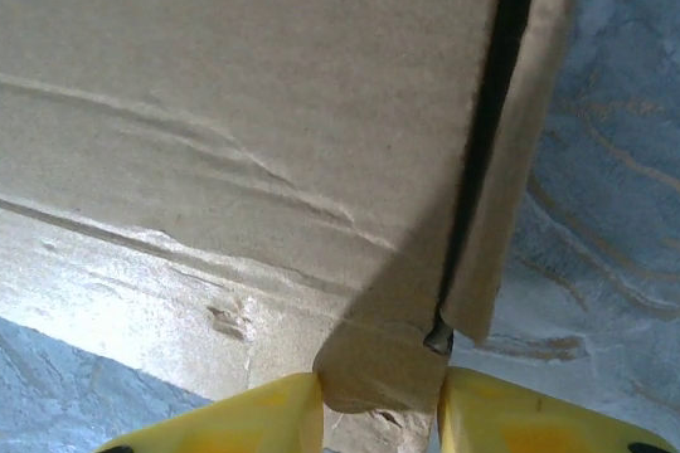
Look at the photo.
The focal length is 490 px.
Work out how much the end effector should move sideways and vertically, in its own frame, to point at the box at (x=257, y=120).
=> Left: 0.023 metres / up: 0.047 metres
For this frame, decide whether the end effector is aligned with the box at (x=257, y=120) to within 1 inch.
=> No
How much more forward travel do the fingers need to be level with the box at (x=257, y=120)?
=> About 0.021 metres
